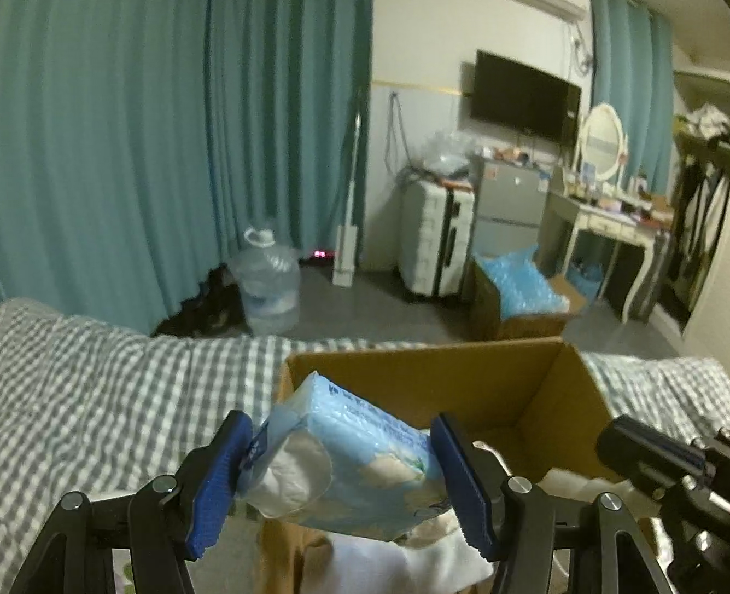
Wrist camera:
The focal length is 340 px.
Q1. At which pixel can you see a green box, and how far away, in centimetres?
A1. not visible

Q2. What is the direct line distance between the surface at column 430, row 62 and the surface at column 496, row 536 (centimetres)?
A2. 206 cm

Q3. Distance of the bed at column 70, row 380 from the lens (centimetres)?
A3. 29 cm

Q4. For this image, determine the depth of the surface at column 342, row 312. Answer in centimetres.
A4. 172 cm

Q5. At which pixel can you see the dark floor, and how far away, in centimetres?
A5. column 376, row 309, 177 cm

